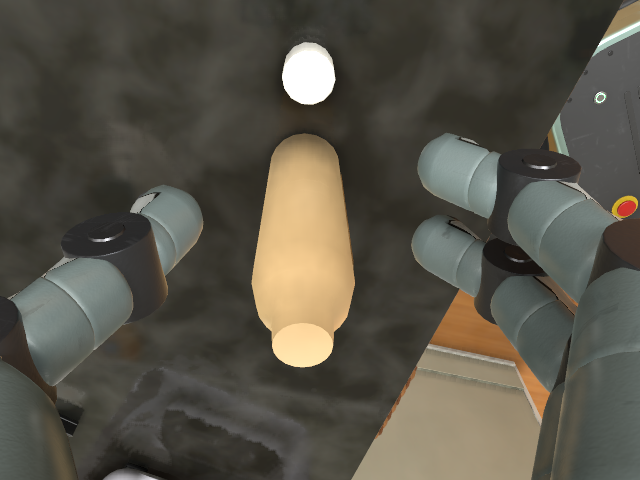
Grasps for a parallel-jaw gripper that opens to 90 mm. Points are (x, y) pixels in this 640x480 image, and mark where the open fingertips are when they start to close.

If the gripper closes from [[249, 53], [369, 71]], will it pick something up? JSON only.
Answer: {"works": true}

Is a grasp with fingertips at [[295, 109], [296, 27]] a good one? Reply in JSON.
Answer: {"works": false, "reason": "blocked"}

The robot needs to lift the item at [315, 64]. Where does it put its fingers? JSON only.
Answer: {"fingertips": [[269, 65], [348, 68]]}

